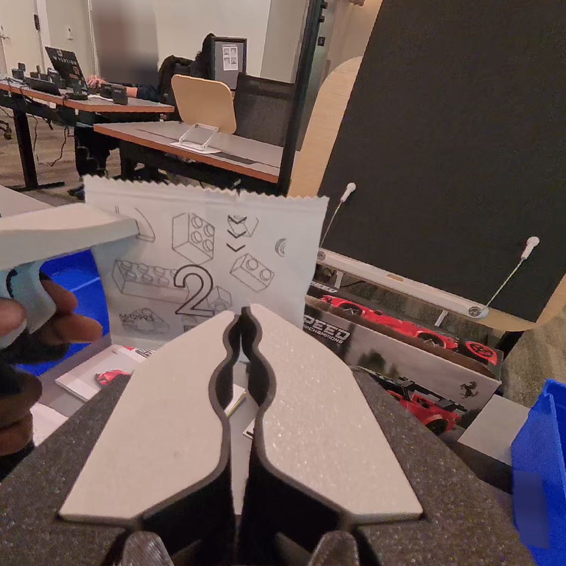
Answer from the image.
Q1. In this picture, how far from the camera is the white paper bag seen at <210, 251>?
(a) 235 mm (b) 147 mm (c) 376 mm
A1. b

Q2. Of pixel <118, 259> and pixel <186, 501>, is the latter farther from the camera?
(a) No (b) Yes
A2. a

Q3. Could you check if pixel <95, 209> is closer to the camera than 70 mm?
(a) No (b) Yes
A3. a

